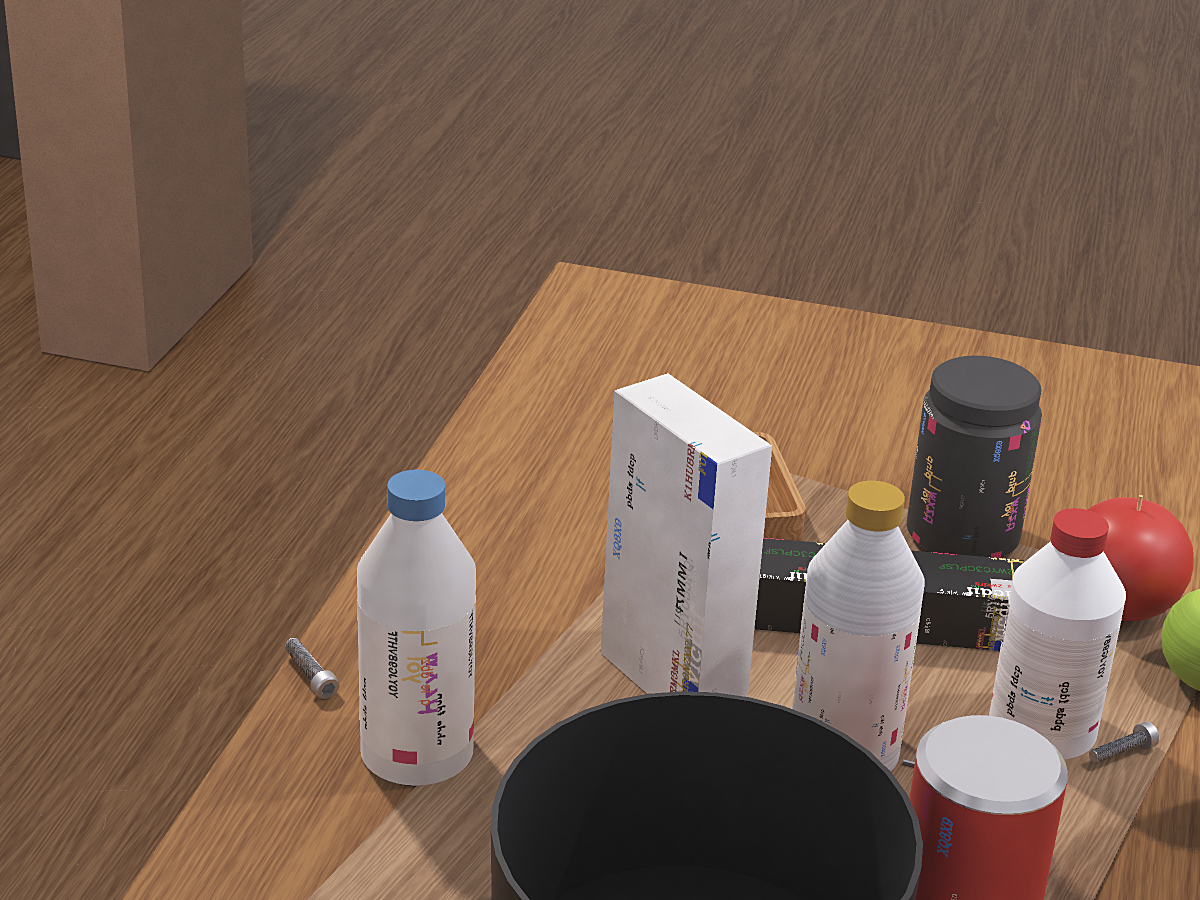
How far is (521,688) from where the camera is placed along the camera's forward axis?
1264mm

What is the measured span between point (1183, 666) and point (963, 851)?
28.9 centimetres

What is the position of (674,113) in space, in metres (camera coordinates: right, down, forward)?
(0.141, -0.639, 4.076)

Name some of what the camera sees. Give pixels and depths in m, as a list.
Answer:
- box [682, 541]: 1.186 m

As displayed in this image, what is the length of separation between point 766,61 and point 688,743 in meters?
3.382

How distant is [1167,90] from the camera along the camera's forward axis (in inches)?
168.78

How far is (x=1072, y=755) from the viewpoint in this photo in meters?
1.229

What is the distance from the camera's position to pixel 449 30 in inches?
173.43

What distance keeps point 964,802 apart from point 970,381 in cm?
39.8

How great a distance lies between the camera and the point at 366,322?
3.307 m

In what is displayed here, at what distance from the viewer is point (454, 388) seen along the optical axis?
10.314 feet

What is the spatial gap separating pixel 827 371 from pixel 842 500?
183 mm

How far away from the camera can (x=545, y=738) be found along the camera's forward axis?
1.045 metres

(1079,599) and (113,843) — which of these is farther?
(113,843)

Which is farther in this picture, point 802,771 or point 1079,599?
point 1079,599

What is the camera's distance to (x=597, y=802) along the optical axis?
1.095 m

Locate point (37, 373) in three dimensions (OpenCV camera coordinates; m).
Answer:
(-0.820, -0.111, 3.130)

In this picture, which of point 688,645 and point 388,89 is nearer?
point 688,645
